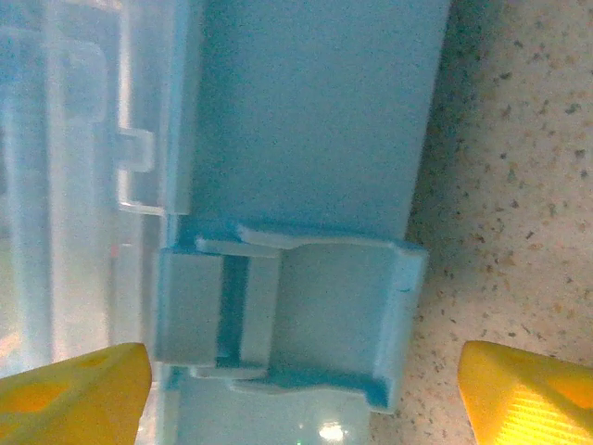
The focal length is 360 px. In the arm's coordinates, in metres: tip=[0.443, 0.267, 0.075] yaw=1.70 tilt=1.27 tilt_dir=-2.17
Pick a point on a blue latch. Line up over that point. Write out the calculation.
Blue latch: at (287, 324)
Going straight down, the gripper lands at: (303, 361)
Offset right in the image: about 0.003 m
Offset up in the image: about 0.009 m
Image right, in the arm's axes = (cos(yaw), sin(yaw)) = (cos(1.70), sin(1.70)) = (-0.129, 0.992)
Image up, in the arm's axes = (-sin(yaw), cos(yaw)) = (-0.992, -0.129)
Move = offset right * image right + offset up * image up = 0.003 * (-0.129, 0.992) + 0.009 * (-0.992, -0.129) = (-0.009, 0.002) m
Goal = tip + move = (0.443, 0.267) + (-0.009, 0.002) = (0.434, 0.269) m
Distance to move = sqrt((-0.009)^2 + 0.002^2) = 0.009 m
Lined up already (within 0.02 m)? 0.009 < 0.02, so yes
